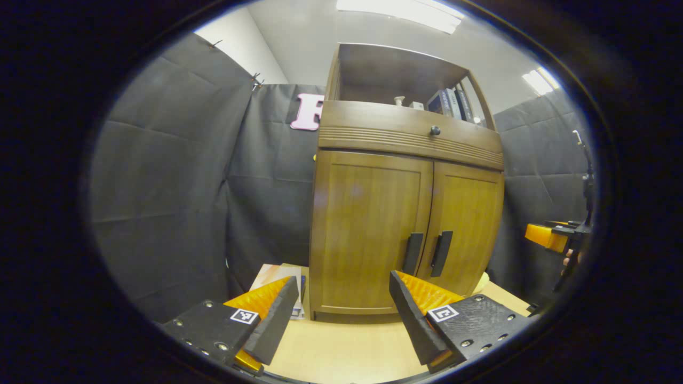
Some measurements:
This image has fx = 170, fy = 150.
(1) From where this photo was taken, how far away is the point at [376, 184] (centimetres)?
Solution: 32.5
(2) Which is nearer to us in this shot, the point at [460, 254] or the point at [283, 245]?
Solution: point at [460, 254]
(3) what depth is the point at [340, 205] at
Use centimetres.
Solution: 32.6
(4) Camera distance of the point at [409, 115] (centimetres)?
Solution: 32.4
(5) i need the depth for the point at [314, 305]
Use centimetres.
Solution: 33.7
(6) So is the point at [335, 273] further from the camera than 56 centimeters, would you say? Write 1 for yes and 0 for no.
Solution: 0
